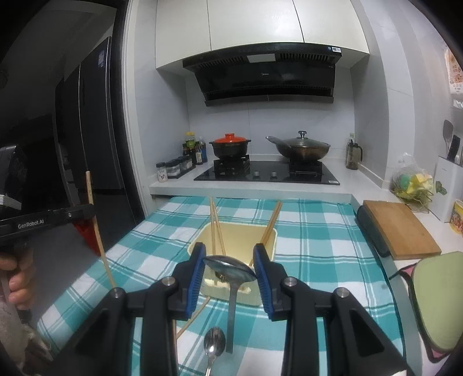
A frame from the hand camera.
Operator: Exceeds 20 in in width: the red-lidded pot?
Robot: no
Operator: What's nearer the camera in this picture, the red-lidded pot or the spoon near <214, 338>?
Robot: The spoon.
